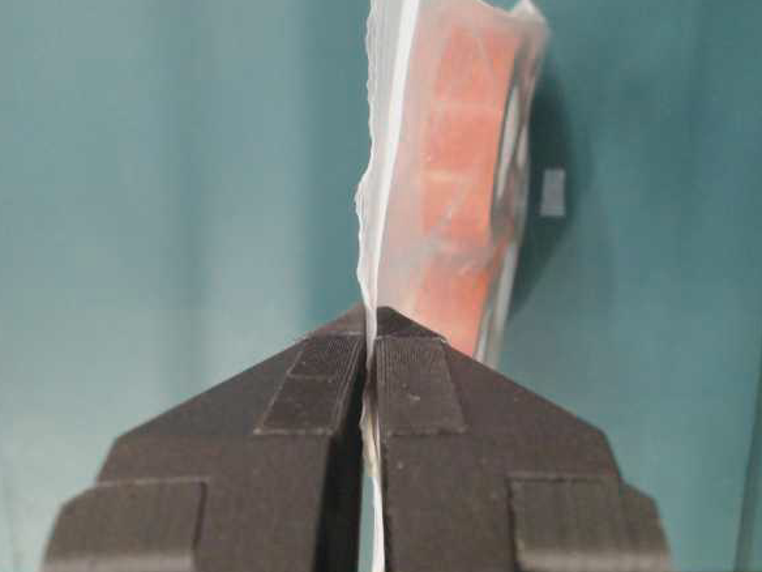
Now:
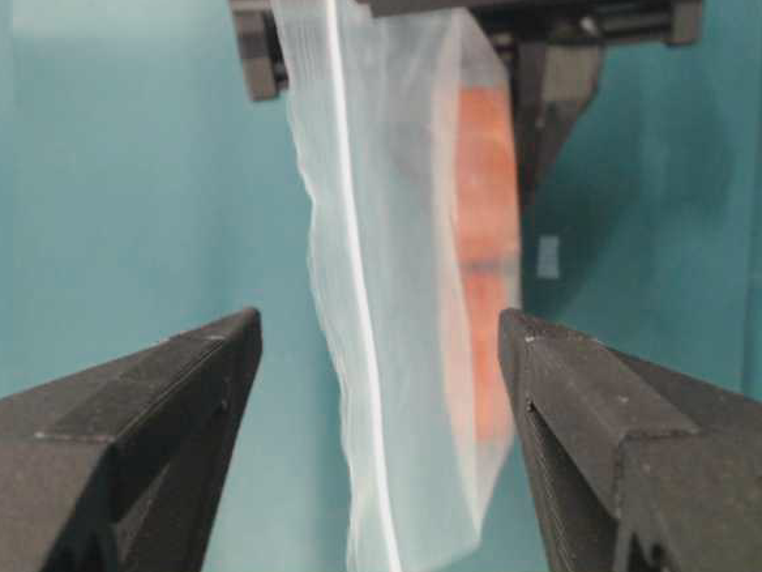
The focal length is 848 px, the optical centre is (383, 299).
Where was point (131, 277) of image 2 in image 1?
[89, 229]
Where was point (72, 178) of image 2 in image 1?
[16, 117]
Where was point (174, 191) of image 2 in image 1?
[131, 133]
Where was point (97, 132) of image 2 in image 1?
[40, 64]
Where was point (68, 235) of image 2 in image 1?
[17, 182]
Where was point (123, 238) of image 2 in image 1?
[78, 185]
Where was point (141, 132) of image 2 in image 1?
[90, 65]
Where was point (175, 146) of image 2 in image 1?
[129, 82]
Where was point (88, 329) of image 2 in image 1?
[47, 284]
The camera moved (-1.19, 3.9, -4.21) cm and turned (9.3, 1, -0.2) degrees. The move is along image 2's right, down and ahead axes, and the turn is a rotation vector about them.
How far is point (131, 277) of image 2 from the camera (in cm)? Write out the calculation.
In image 1: (89, 229)
Lens distortion: small
With the camera's turn undone = (89, 229) rotated by (-9.3, -1, 0.2) degrees = (72, 366)
Disparity in y = 366 - 277 = 89 px
Pixels from centre = 366 - 299 = 67 px
Depth = (focal length * move down - pixels from centre * move ahead) / disparity = (848 * 3.9 - 67 * (-4.21)) / 89 = (3307.2 - (-282.07)) / 89 = 3589.27 / 89 = 40.3 cm
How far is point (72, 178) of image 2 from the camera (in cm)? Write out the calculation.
In image 1: (16, 117)
Lens distortion: small
With the camera's turn undone = (16, 117) rotated by (-9.3, -1, 0.2) degrees = (7, 255)
Disparity in y = 255 - 178 = 77 px
Pixels from centre = 255 - 299 = -44 px
Depth = (focal length * move down - pixels from centre * move ahead) / disparity = (848 * 3.9 - (-44) * (-4.21)) / 77 = (3307.2 - 185.24) / 77 = 3121.96 / 77 = 40.5 cm
